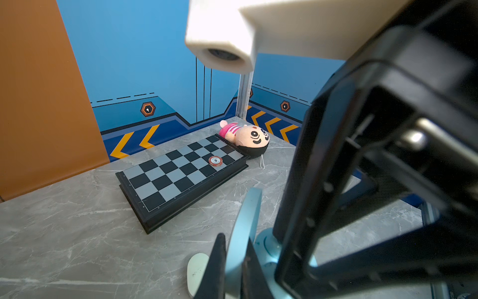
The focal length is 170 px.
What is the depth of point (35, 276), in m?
0.26
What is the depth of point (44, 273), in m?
0.26
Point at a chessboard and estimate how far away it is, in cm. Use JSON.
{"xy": [165, 184], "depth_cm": 38.6}
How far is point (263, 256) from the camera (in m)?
0.10
